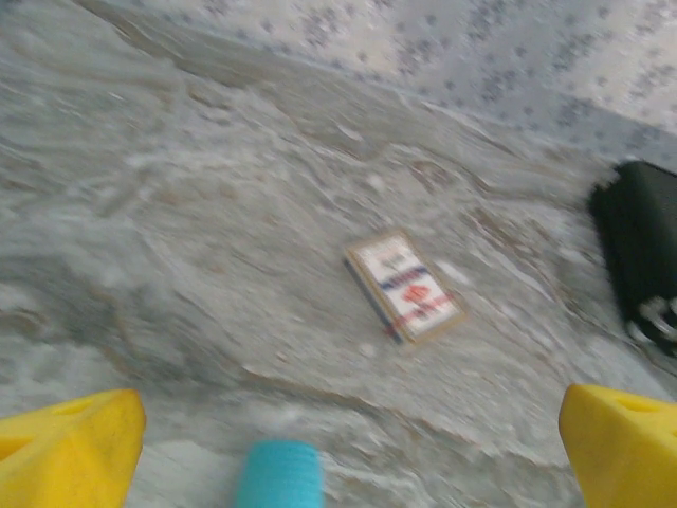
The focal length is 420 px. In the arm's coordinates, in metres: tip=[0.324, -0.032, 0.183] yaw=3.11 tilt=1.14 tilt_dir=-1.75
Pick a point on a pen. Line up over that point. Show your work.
Pen: pixel (277, 475)
Where the gripper would land: (263, 495)
Offset right in the picture ≈ 0.006 m
Offset up in the picture ≈ 0.008 m
Picture right, in the arm's axes = (cos(yaw), sin(yaw)) = (cos(3.11), sin(3.11)) = (-1.000, 0.032)
Picture up, in the arm's axes = (-sin(yaw), cos(yaw)) = (-0.032, -1.000)
Move = offset right · picture right + offset up · picture up = 0.006 · (-1.000, 0.032) + 0.008 · (-0.032, -1.000) = (-0.006, -0.008) m
Target = tip + move = (0.324, -0.032) + (-0.006, -0.008) = (0.318, -0.040) m
Distance to move = √((-0.006)² + (-0.008)²) = 0.010 m
Lined up before the move (within 0.02 m)? 0.010 < 0.02, so yes
